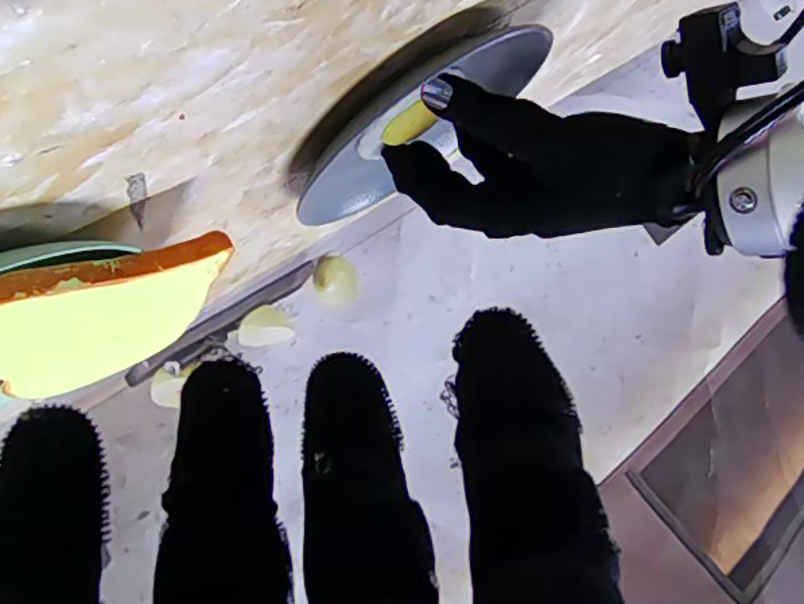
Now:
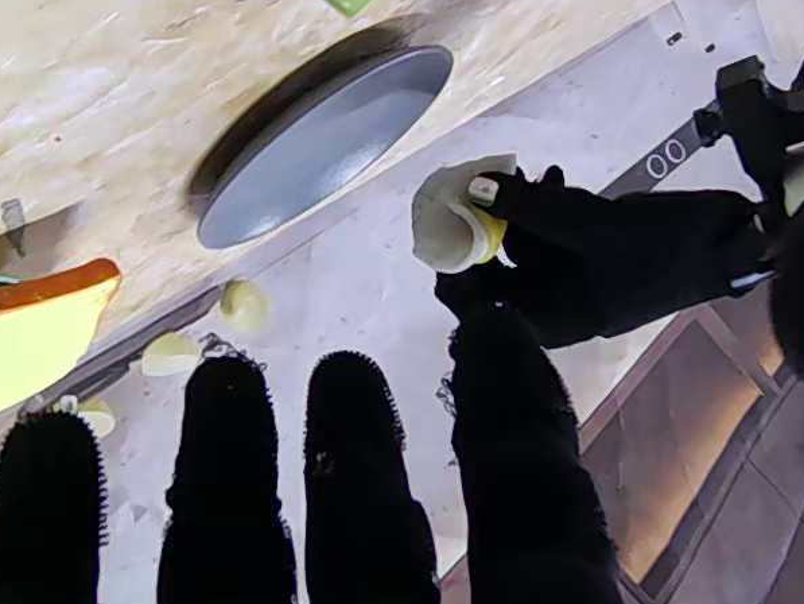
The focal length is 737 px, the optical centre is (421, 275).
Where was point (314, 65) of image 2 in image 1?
[417, 44]
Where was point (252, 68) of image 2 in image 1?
[360, 47]
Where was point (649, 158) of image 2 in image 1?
hidden
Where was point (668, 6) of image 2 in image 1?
out of view
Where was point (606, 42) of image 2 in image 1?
hidden
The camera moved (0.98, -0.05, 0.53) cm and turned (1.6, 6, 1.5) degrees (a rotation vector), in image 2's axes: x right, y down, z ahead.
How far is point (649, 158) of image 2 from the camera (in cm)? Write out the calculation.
Same point in image 1: hidden, so can't triangulate
Estimated depth ≈ 88.9 cm
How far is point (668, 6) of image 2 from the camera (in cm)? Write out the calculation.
Same point in image 1: out of view, so can't triangulate
Estimated depth ≈ 94.6 cm
